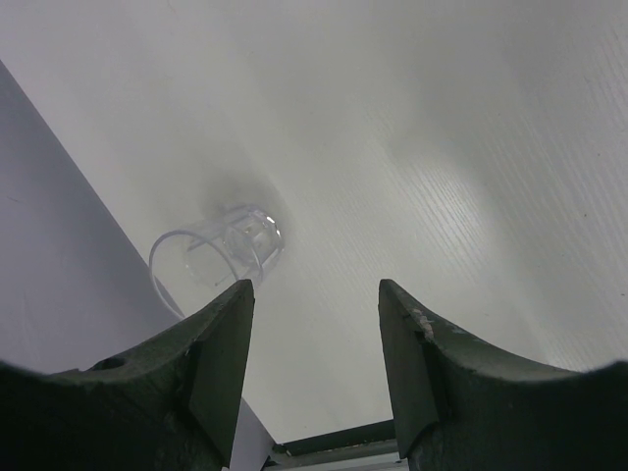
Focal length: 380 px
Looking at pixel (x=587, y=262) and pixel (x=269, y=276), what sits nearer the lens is pixel (x=587, y=262).
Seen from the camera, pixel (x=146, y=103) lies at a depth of 350 millimeters.
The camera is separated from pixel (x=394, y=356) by 116 millimeters.
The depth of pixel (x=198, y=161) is 353 millimeters.
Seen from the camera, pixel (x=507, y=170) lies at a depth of 263 millimeters.
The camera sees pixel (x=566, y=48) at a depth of 227 millimeters.
